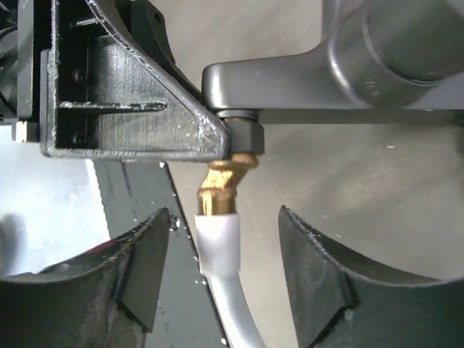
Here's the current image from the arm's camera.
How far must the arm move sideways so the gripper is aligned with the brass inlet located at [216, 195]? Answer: Left: 0.3 cm
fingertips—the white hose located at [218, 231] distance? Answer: 2.0 cm
